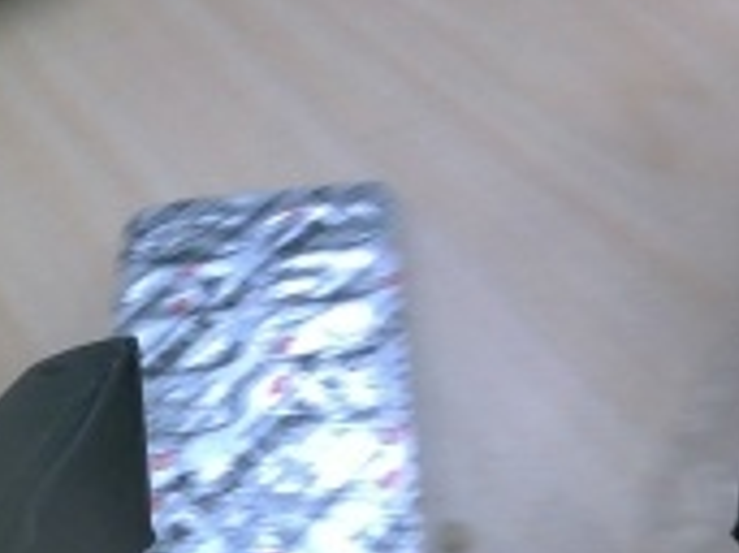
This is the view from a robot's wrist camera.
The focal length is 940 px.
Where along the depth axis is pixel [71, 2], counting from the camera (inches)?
10.4
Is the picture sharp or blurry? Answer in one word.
Blurry
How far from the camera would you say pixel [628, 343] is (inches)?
7.2
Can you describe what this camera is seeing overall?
A shiny, silvery rectangular item with rounded corners and small red marks lies on a pale, wood-like surface. A dark gripper finger reaches in from the left beside it, and a small dark bit shows at the right edge.
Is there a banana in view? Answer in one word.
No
